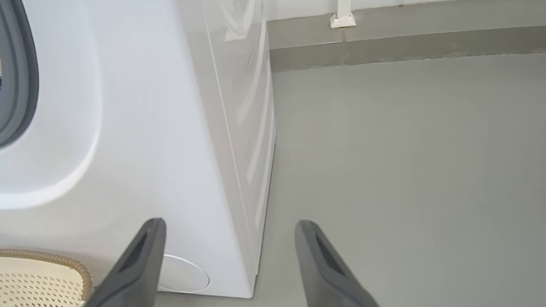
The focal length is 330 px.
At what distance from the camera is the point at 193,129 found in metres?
0.259

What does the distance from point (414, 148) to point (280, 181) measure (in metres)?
0.275

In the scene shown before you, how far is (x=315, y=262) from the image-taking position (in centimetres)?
8.6

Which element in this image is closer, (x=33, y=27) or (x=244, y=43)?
(x=33, y=27)

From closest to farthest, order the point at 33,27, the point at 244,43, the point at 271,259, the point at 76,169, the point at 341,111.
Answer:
1. the point at 33,27
2. the point at 76,169
3. the point at 244,43
4. the point at 271,259
5. the point at 341,111

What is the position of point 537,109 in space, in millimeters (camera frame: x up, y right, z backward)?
(90, 550, -762)

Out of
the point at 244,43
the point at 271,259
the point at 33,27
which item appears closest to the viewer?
the point at 33,27

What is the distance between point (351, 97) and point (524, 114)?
1.152 feet

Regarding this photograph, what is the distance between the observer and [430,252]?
1.653 feet

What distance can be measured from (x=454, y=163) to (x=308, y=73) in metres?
0.505

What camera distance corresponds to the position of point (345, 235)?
540mm

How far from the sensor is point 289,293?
463 millimetres

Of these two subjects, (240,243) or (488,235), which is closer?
(240,243)

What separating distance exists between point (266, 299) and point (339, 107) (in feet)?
1.745

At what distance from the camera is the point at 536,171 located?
61.9 centimetres

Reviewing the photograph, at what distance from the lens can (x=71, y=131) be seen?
287 mm

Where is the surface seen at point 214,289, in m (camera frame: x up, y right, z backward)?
(-0.187, -0.079, -0.427)

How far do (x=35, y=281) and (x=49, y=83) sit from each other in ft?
1.101

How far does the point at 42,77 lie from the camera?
254 mm

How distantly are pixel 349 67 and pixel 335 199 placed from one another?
549mm

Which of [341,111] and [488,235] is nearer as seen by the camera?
[488,235]

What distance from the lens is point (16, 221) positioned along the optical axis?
1.188 ft

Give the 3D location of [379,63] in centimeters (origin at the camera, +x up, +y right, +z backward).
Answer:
(26.1, 30.5, -102.0)
